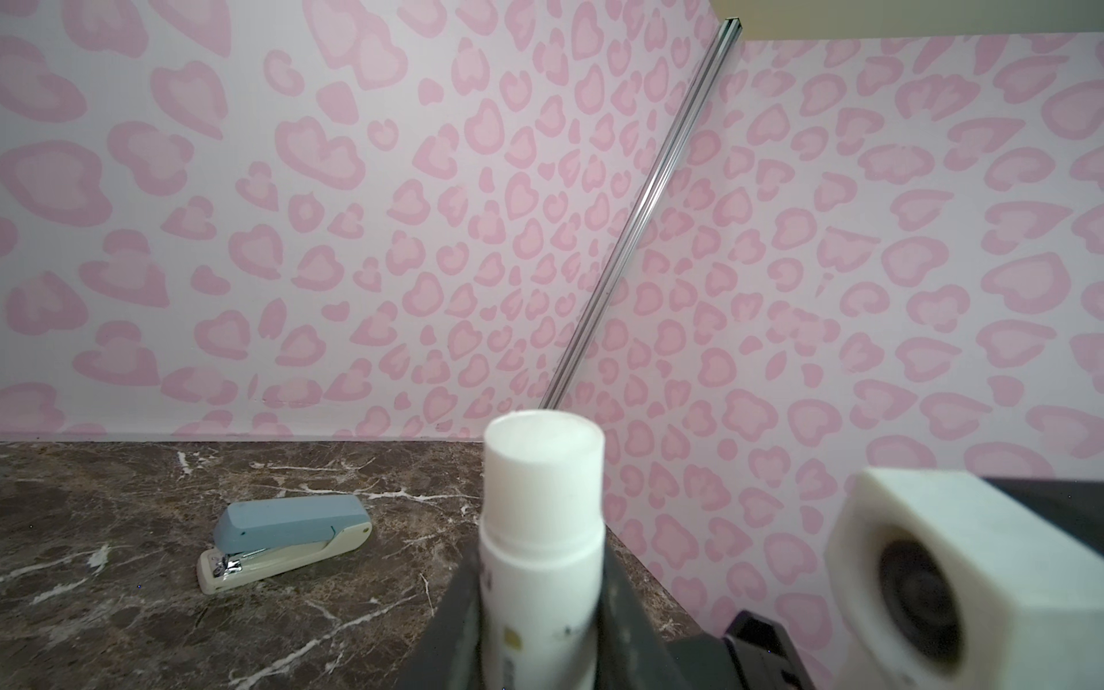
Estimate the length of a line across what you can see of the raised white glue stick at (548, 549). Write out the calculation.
Physical size ≈ 2.3 cm
Edge pixels: (478, 549), (604, 549)
Size in the image = 604 − 478 = 126 px
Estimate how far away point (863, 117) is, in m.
0.645
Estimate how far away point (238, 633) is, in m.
0.330
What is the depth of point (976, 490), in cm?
7.3
